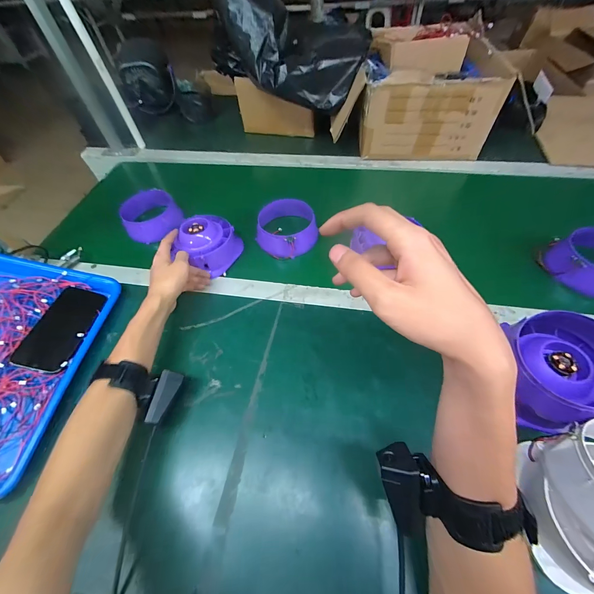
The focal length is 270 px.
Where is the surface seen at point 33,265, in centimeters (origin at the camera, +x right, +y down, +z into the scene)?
(-44.9, -5.4, 46.9)

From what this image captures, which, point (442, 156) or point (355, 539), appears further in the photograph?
point (442, 156)

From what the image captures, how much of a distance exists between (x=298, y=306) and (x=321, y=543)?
0.31 m

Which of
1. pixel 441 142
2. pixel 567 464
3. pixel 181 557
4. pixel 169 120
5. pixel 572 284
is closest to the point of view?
pixel 567 464

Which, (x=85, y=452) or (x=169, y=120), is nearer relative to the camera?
(x=85, y=452)

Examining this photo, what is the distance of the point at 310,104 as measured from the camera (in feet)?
2.21

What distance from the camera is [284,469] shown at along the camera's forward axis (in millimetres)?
341

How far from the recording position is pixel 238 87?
0.75 meters

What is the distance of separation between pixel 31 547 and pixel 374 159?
2.784 ft

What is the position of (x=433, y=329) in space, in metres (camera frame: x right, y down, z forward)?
(0.086, 0.020, 0.173)

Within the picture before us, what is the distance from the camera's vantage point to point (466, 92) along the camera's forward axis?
57.6cm

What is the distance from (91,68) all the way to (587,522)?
1.16 meters

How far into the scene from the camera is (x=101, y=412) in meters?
0.30

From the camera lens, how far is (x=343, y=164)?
0.72m

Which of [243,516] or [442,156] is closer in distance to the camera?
[243,516]

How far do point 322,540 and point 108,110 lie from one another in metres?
1.03

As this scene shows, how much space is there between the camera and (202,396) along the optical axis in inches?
15.56

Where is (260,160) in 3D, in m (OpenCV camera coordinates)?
(-0.101, -0.374, 0.751)

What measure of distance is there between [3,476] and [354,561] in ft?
1.44

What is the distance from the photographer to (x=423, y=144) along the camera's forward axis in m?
0.67

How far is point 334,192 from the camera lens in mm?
820

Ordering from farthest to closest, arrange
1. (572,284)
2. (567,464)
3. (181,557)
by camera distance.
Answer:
(572,284), (181,557), (567,464)

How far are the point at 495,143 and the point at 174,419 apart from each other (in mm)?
986
